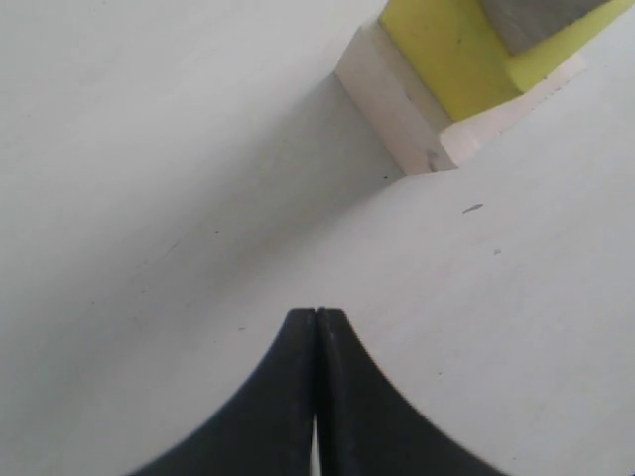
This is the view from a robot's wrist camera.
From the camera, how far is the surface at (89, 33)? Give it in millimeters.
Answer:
282 millimeters
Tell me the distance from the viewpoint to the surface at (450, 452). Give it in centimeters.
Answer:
6.3 centimeters
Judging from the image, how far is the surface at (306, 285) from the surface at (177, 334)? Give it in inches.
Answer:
3.2 inches
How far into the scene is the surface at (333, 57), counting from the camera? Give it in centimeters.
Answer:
29.8 centimeters
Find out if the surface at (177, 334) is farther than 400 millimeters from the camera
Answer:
nope
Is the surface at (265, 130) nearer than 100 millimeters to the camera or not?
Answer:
nope
